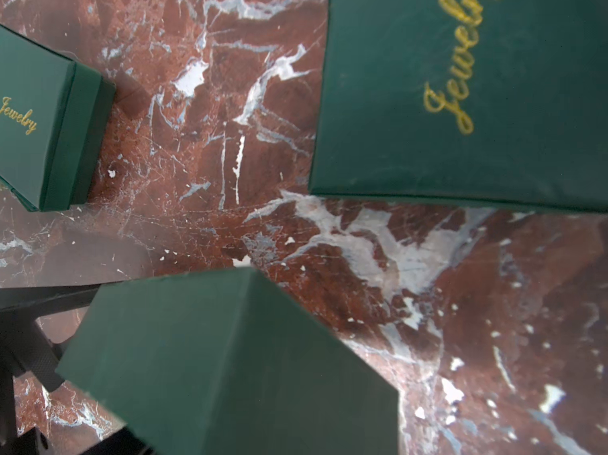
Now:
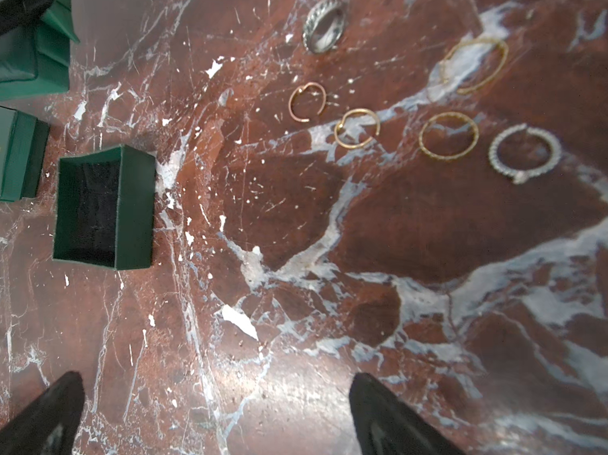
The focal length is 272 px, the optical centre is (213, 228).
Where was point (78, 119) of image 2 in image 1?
[185, 93]
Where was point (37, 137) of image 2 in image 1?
[98, 110]
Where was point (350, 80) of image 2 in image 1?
out of view
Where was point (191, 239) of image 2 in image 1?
[454, 395]
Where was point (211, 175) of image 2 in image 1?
[539, 307]
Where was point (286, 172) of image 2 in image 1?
out of view
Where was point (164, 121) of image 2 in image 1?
hidden
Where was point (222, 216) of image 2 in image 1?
[554, 389]
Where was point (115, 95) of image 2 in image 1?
[287, 70]
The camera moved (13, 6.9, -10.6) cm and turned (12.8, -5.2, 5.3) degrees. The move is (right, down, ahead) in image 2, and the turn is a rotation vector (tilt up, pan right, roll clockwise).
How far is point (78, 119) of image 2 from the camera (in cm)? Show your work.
In image 1: (185, 93)
Lens distortion: small, but non-square pixels can throw off triangulation
Depth ≈ 27.4 cm
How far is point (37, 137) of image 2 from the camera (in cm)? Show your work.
In image 1: (98, 110)
Lens distortion: small, but non-square pixels can throw off triangulation
Depth ≈ 29.4 cm
